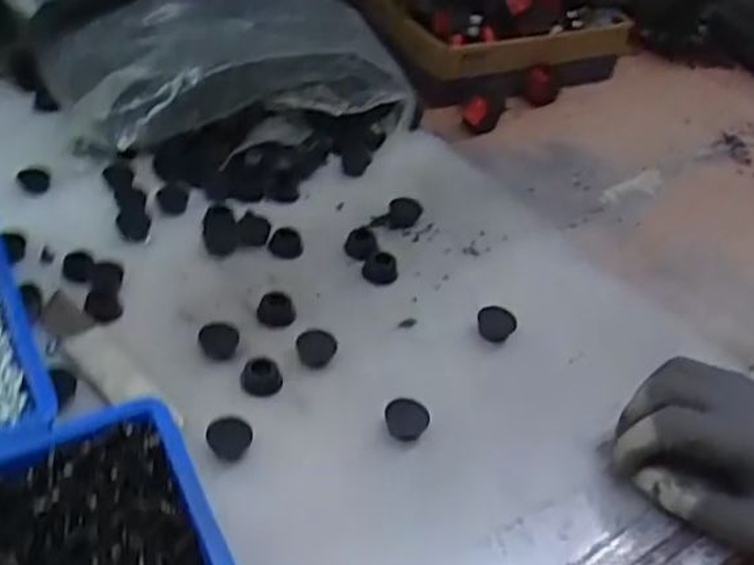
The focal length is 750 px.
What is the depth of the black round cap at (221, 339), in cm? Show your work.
Opposite edges: (197, 339), (239, 339)
Actual span ≈ 2.6 cm
Apparent span = 239 − 197 = 42 px
Distance from the camera = focal length × actual span / apparent span = 750 × 2.6 / 42 = 46.4 cm
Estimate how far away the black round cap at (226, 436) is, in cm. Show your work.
Opposite edges: (205, 438), (252, 438)
Actual span ≈ 2.6 cm
Apparent span = 252 − 205 = 47 px
Distance from the camera = focal length × actual span / apparent span = 750 × 2.6 / 47 = 41.5 cm
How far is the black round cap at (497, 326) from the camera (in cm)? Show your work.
Opposite edges: (477, 324), (517, 324)
Actual span ≈ 2.6 cm
Apparent span = 517 − 477 = 40 px
Distance from the camera = focal length × actual span / apparent span = 750 × 2.6 / 40 = 48.8 cm
